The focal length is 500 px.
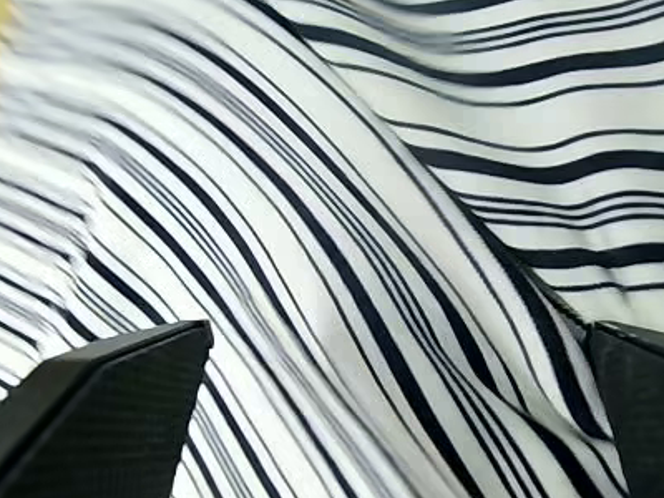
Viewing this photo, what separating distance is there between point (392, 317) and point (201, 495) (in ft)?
0.25

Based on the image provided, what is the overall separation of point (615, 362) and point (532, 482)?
0.04 m

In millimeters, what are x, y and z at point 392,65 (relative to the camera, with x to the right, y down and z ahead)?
(16, -47, 137)

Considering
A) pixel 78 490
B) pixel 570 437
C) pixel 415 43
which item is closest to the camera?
pixel 78 490

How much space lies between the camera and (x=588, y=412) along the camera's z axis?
95mm

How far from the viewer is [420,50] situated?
135 millimetres

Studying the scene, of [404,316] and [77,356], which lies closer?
[77,356]

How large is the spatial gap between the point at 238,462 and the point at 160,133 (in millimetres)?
103

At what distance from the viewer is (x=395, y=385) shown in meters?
0.12

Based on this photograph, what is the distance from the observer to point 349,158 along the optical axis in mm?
134

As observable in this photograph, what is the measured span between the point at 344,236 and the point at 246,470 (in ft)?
0.23

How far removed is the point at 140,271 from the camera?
0.17m

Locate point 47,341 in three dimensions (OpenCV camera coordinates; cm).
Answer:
(-9.8, 3.3, 19.2)

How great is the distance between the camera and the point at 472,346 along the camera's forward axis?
0.11 meters

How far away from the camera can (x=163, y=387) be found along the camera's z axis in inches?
3.39

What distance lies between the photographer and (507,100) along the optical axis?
4.78 inches

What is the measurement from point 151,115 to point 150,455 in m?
0.12

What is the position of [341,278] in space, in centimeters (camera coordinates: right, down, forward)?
(0.2, 0.7, 12.8)

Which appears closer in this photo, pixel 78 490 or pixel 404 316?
pixel 78 490

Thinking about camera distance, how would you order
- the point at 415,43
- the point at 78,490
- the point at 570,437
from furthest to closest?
1. the point at 415,43
2. the point at 570,437
3. the point at 78,490

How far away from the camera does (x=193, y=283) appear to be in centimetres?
15.5

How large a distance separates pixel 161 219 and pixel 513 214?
0.351 ft

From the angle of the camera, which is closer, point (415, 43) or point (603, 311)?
point (603, 311)
